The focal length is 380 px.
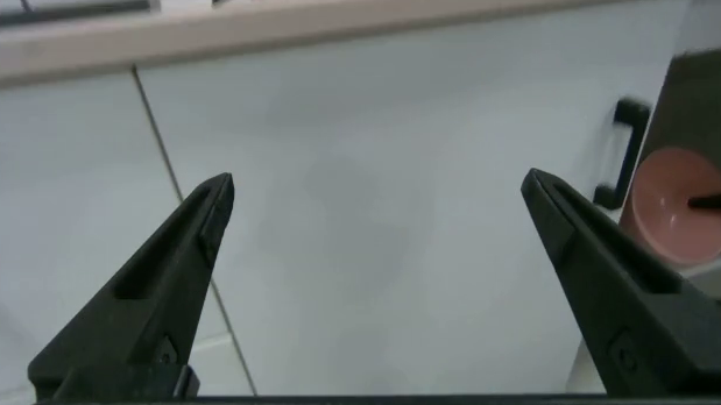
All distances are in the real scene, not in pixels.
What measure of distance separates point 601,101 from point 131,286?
0.337 meters

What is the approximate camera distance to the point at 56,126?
20.7 centimetres

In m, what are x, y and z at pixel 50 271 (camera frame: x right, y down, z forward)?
(-0.200, 0.045, 0.245)

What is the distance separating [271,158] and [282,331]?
155 mm

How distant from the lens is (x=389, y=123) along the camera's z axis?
0.842 feet

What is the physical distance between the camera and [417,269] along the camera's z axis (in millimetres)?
330

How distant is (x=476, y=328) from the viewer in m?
0.397

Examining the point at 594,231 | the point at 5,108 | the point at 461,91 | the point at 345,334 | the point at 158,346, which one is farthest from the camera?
the point at 345,334

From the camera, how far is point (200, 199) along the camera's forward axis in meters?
0.111

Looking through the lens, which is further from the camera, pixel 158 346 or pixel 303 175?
pixel 303 175

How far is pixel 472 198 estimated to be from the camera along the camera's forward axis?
0.308m

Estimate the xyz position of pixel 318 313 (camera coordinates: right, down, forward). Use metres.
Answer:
(-0.035, 0.094, 0.322)

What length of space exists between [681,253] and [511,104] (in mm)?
454

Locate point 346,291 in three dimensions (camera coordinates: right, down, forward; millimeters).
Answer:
(-11, 74, 319)

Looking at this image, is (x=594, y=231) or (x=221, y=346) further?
(x=221, y=346)

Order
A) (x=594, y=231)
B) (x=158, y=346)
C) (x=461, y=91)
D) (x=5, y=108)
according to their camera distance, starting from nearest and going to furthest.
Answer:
(x=158, y=346) < (x=594, y=231) < (x=5, y=108) < (x=461, y=91)

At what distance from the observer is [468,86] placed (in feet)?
0.851

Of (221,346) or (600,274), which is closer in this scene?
(600,274)

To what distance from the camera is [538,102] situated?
28.3 centimetres

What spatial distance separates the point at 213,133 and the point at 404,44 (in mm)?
126

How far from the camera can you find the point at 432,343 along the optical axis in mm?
386

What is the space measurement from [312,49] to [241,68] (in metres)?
0.041

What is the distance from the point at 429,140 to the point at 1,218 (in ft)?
0.880
